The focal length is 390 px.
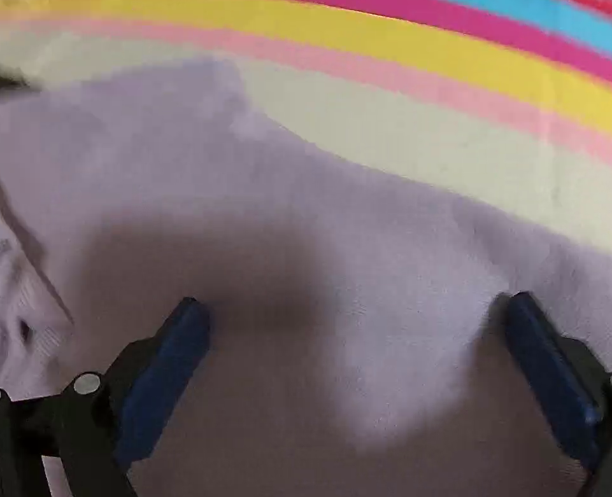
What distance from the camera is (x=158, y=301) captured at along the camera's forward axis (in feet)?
0.49

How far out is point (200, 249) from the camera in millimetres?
155

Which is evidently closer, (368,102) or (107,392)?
(107,392)

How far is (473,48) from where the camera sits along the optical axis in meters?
0.21

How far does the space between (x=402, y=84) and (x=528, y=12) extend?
0.15m

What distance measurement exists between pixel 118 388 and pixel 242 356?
6.1cm

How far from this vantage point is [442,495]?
0.348ft

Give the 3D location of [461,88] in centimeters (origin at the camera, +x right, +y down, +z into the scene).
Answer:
(8.6, -8.9, 19.6)

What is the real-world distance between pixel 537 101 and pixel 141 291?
0.740 feet

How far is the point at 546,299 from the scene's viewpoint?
12.5cm

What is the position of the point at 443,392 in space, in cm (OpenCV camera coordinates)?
(4.5, 5.0, 12.2)

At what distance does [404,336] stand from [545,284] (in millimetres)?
57

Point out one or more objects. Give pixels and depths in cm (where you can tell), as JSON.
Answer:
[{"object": "pants", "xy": [356, 221], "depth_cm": 14.9}, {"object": "waistband folds", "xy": [11, 284]}]

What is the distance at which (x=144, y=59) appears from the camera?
0.25m

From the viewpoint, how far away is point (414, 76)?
0.669 feet

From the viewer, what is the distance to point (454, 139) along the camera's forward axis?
0.587ft

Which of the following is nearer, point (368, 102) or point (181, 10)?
point (368, 102)

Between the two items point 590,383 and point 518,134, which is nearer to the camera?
point 590,383
